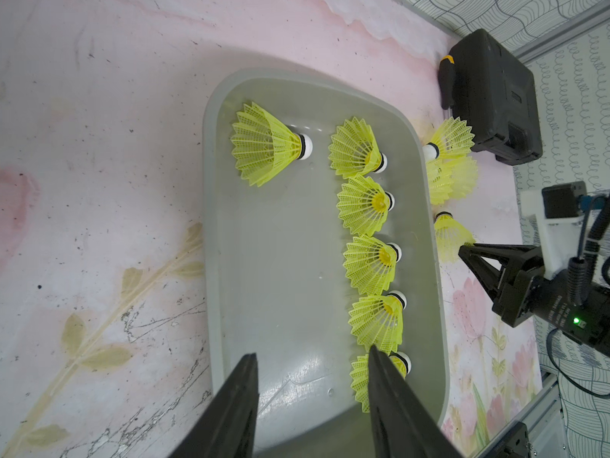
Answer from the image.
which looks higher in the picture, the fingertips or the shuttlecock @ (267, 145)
The shuttlecock @ (267, 145) is higher in the picture.

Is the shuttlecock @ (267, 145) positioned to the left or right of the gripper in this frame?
From what I can see, left.

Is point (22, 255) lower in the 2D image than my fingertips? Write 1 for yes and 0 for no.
0.

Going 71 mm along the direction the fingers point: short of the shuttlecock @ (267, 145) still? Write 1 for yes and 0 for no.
1

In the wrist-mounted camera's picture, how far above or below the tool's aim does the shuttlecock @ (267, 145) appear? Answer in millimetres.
43 mm up in the tool frame.

